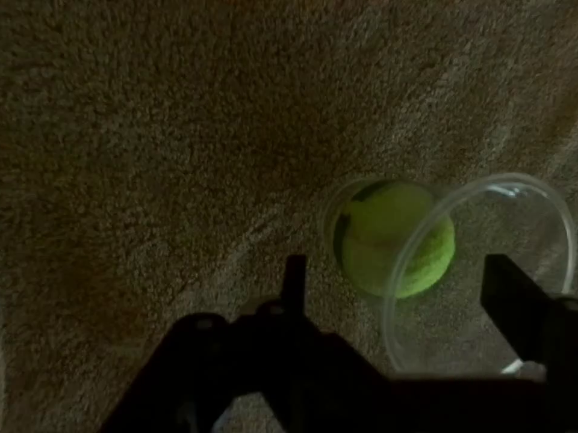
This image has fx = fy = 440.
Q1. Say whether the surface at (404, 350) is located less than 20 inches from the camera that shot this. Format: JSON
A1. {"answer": true}

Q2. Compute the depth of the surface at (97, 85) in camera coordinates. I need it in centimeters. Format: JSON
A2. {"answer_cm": 20.4}

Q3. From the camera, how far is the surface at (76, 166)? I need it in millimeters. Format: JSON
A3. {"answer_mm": 212}

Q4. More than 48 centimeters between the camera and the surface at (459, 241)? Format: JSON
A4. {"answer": false}

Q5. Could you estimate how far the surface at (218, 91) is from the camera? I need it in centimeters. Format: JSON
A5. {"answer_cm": 22.3}

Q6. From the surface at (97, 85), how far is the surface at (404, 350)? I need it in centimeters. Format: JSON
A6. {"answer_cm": 26.5}

